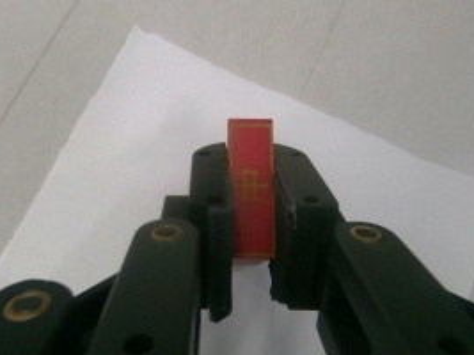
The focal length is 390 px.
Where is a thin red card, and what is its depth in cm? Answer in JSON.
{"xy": [251, 132], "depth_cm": 10.5}
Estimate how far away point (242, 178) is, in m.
0.104
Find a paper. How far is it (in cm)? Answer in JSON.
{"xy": [164, 102], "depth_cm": 13.6}
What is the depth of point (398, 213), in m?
0.134
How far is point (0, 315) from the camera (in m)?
0.061
